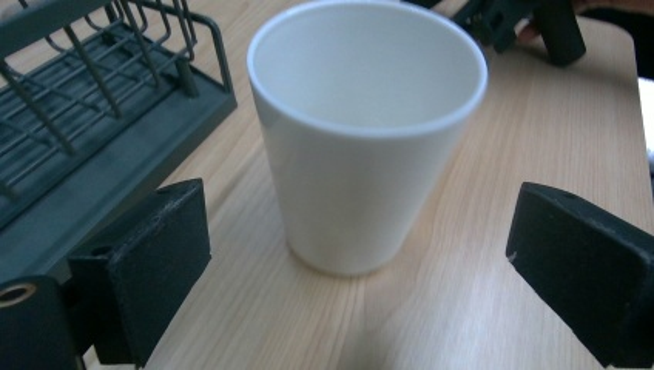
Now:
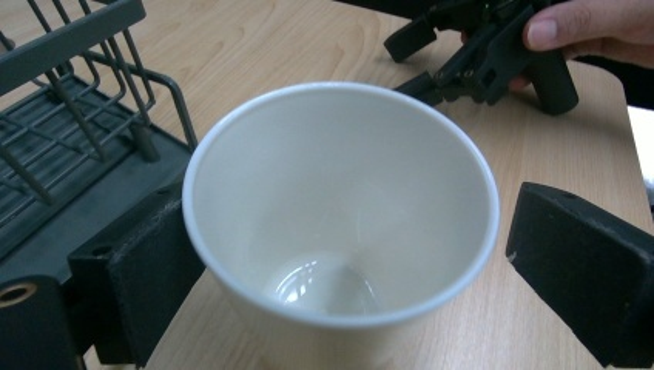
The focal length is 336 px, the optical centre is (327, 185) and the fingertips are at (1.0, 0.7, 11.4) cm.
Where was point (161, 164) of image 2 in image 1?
[200, 100]
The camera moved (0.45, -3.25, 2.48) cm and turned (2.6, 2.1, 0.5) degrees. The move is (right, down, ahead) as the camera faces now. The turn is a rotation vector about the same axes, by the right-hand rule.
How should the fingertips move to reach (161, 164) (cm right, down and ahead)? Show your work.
Same point in image 1: (200, 100)
Lens distortion: small
Corrected for the turn = (200, 100) rotated by (-2.6, -2.1, -0.5) degrees = (186, 116)
Disparity in y = 116 - 164 = -48 px
Pixels from centre = 116 - 185 = -69 px
Depth = (focal length · move down - pixels from centre · move ahead) / disparity = (336 · (-3.25) - (-69) · 2.48) / (-48) = (-1092 - (-171.12)) / (-48) = -920.88 / (-48) = 19.2 cm
Right of the camera = (x - centre x) · depth / focal length = (161 - 327) · 19.2 / 336 = -9.5 cm
Down from the camera = (y - centre y) · depth / focal length = (164 - 185) · 19.2 / 336 = -1.2 cm
Offset = (right, down, depth) - fingertips = (-9.5, -1.2, 19.2) - (1.0, 0.7, 11.4) = (-10.5, -1.9, 7.8) cm
Would closing now pinch that exact spot? no
